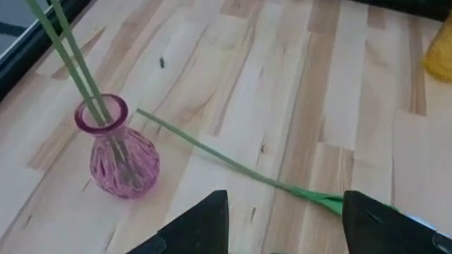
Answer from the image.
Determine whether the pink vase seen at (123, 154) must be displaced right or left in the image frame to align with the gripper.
Right.

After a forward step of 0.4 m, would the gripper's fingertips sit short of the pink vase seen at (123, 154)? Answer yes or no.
No.

